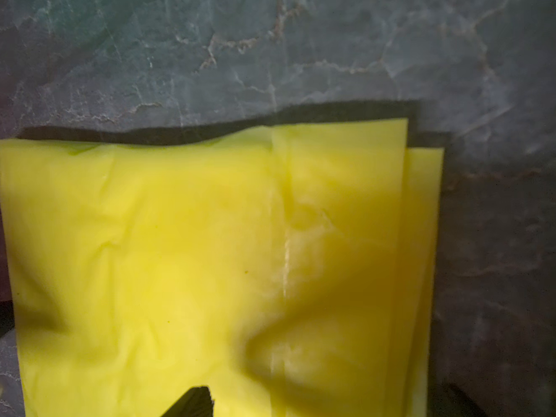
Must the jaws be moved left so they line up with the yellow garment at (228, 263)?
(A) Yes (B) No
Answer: A
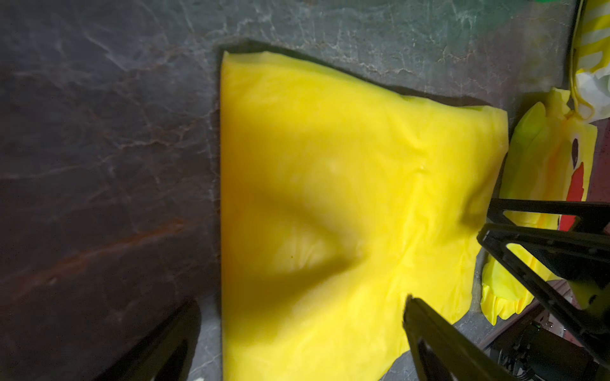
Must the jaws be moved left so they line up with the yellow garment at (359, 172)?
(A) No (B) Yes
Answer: A
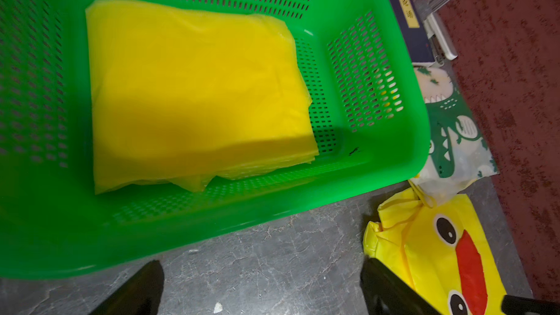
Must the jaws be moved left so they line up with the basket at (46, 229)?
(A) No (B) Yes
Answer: B
